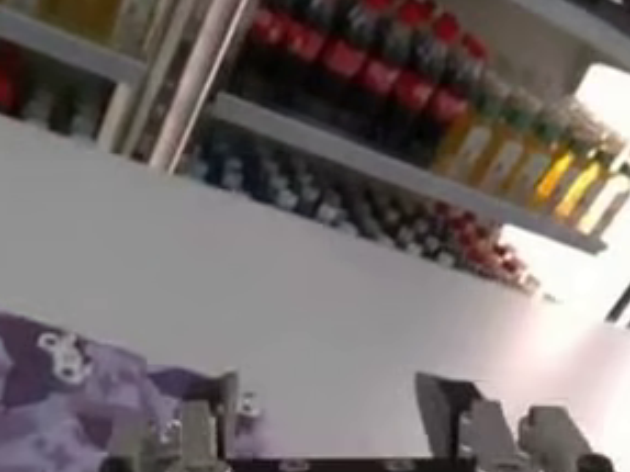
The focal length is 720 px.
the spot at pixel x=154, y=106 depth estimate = 0.991 metres
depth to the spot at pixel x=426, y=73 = 1.190 metres
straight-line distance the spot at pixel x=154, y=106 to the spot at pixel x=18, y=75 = 0.282 metres
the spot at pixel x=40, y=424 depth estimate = 0.303 metres
